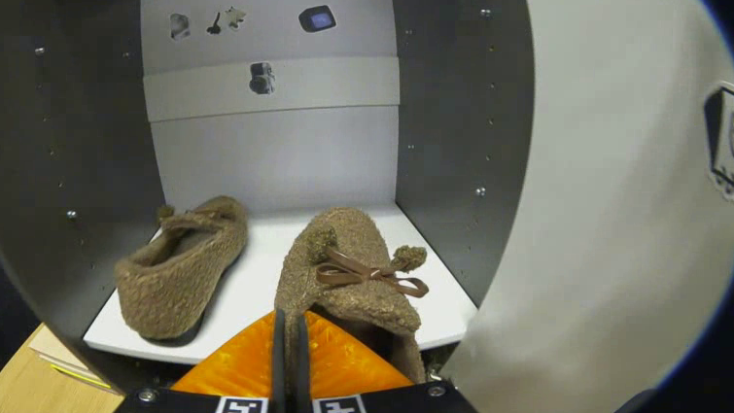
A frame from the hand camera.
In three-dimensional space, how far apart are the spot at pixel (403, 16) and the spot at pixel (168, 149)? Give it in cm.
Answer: approx. 37 cm
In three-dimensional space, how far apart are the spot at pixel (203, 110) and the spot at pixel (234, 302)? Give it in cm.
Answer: approx. 27 cm
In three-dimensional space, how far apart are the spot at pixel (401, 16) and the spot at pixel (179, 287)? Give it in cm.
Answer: approx. 41 cm
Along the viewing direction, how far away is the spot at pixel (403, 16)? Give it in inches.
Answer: approx. 13 in
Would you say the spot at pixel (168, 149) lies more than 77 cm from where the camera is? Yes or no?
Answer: no
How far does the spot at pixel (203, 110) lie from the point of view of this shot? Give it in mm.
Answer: approx. 344 mm
